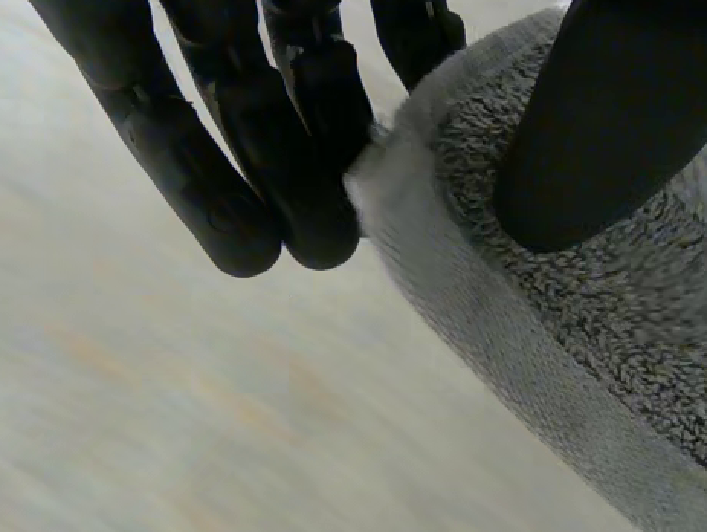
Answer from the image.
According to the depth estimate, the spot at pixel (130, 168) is 0.60m from the camera.
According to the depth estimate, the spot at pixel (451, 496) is 0.59m from the camera.
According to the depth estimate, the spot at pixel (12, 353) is 0.60m from the camera.
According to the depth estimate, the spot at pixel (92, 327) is 0.60m from the camera.
